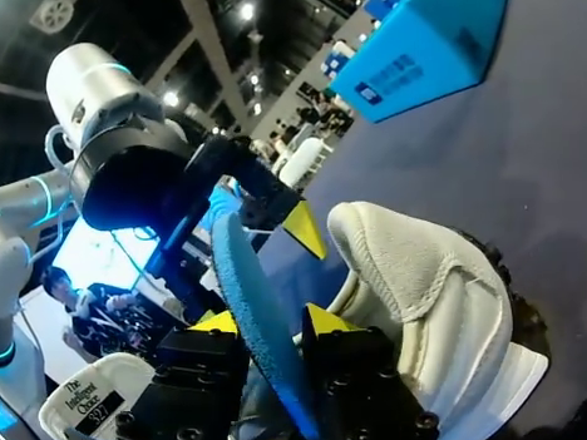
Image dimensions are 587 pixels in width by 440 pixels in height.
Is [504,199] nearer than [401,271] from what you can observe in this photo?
No

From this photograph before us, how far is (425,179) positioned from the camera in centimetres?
27.1

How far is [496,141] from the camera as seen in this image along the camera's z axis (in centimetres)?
18.6

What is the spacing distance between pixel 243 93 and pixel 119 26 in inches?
167.00

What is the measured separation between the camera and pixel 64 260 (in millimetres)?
1376

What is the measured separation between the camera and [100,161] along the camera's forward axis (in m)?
0.12

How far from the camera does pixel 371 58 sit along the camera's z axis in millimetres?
365

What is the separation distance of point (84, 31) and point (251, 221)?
4.62m

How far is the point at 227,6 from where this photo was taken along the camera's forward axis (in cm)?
480.6

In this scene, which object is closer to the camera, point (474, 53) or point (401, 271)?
point (401, 271)

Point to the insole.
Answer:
[251, 276]

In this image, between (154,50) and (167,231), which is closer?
(167,231)

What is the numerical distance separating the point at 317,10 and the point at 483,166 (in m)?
7.57

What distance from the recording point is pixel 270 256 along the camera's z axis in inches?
27.14

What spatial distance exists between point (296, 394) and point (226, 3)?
7225mm

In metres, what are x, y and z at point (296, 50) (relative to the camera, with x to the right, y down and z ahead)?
(0.149, -4.719, 6.305)

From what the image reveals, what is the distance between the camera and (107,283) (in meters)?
1.47

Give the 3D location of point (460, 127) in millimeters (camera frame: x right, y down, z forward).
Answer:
(200, -106, 253)
